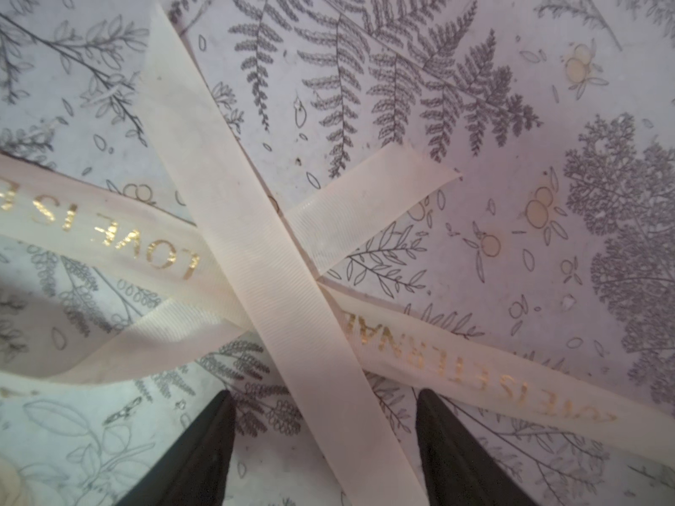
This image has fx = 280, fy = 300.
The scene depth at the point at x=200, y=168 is 95 mm.
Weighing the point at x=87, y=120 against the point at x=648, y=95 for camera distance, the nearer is the point at x=87, y=120.
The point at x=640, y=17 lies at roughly 128 mm from the camera.
